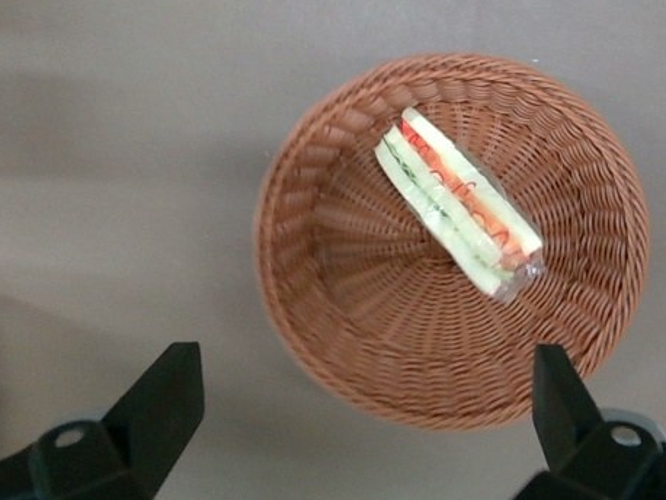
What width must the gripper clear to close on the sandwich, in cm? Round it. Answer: 5 centimeters
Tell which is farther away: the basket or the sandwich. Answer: the basket
